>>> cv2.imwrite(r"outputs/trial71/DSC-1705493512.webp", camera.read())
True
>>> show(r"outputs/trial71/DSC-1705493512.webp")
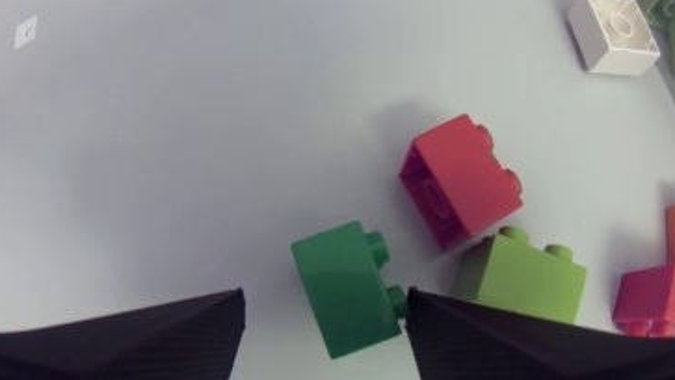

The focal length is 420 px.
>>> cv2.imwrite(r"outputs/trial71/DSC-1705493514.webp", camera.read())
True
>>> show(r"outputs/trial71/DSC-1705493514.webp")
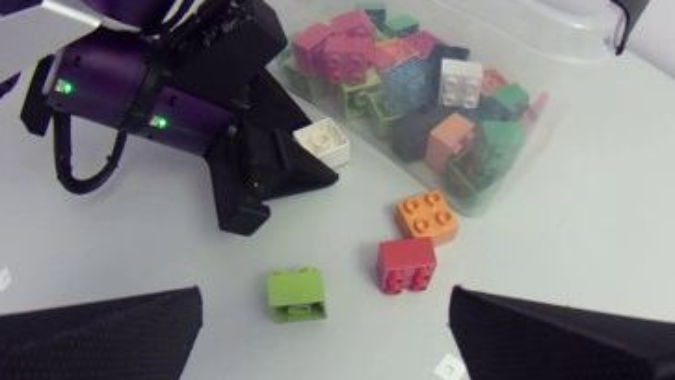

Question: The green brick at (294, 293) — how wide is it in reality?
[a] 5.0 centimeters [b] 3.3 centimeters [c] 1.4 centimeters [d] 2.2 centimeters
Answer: b

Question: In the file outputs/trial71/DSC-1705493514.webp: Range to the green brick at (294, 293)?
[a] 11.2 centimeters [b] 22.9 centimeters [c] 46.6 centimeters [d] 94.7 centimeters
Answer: b

